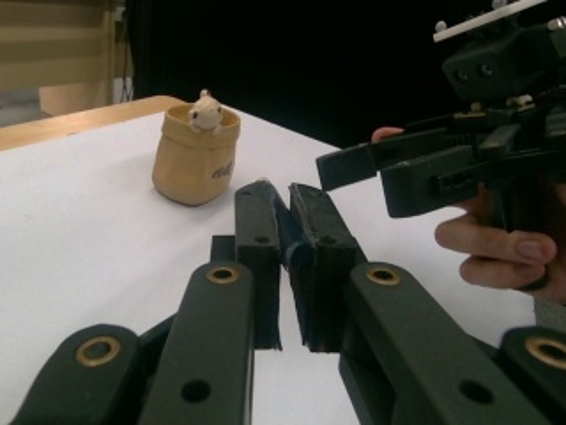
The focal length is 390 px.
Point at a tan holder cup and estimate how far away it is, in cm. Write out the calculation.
Location: (195, 158)
Edge pixels: (157, 146), (233, 163)
Size in the image = √((233 − 157)² + (163 − 146)²) = 78 px
Actual size ≈ 7.4 cm
Depth = focal length × actual size / size in the image = 390 × 7.4 / 78 = 37.0 cm
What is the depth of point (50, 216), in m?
0.319
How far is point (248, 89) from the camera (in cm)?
111.4
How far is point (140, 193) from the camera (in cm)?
37.3
